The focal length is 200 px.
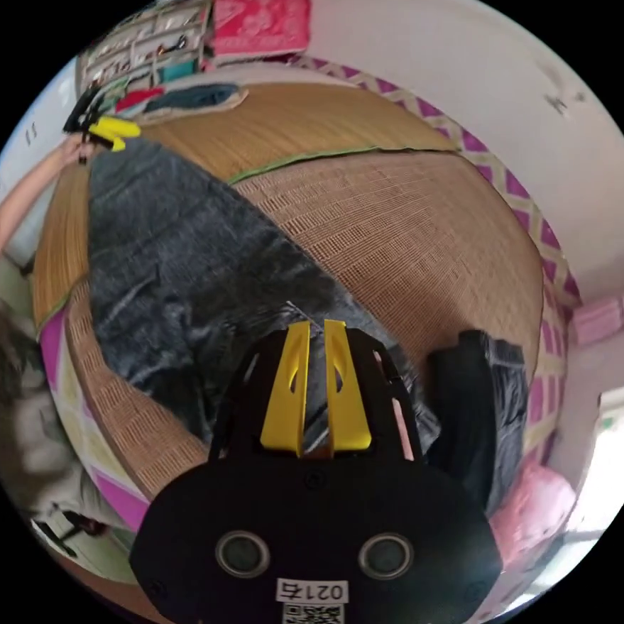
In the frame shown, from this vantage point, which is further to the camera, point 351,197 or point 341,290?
point 351,197

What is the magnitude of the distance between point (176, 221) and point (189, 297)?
0.193 meters

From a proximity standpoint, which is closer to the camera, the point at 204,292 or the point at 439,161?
the point at 204,292

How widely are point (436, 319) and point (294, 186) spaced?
492mm

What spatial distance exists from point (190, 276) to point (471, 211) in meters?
1.131

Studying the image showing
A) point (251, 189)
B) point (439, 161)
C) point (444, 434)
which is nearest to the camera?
point (444, 434)

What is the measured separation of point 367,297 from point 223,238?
0.318m

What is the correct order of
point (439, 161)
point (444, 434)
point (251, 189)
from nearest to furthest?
1. point (444, 434)
2. point (251, 189)
3. point (439, 161)

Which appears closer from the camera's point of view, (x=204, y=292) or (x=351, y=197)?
(x=204, y=292)

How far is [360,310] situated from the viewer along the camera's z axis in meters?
0.354

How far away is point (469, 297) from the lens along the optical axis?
0.514 metres

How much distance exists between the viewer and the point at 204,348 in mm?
302

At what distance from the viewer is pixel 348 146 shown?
607mm

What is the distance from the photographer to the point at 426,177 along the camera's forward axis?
0.689 meters

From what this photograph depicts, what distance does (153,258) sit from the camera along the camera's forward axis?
33.2cm

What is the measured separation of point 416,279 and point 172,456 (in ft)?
2.138

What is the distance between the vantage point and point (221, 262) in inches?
14.04

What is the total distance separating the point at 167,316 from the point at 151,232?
0.212m

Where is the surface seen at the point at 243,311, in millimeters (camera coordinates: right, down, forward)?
(-115, -2, 331)

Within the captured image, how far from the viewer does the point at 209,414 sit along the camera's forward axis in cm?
25.7

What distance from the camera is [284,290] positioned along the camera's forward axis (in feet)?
1.157

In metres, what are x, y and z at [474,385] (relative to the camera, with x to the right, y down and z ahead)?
(0.322, 0.140, 0.304)

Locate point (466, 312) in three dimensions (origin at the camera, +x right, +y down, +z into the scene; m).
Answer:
(0.451, -0.007, 0.488)
